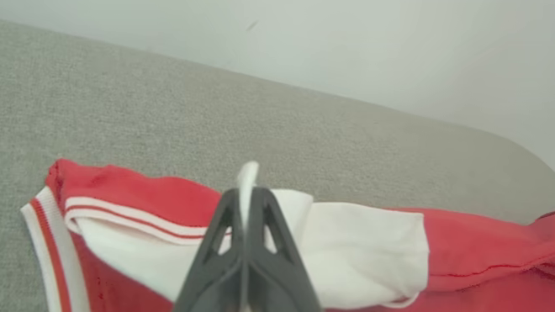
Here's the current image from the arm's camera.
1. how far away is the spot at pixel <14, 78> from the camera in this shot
23.9cm.
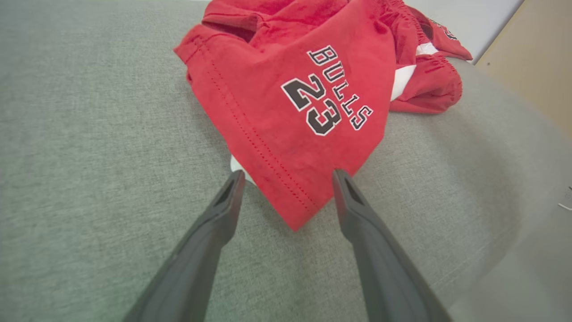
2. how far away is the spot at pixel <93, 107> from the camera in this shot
13.1cm.
